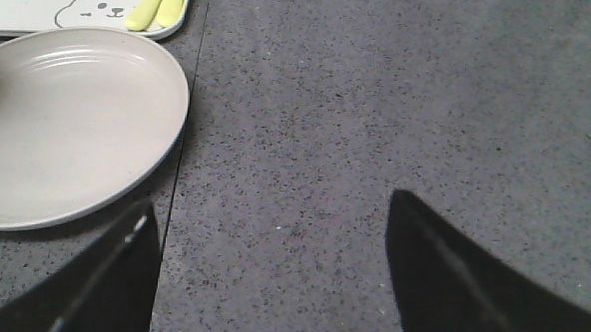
For the fingertips to be even with the plate at 68,114, the arm must advance twenty-six centimetres.
From the hand's current position, the plate at 68,114 is to the left.
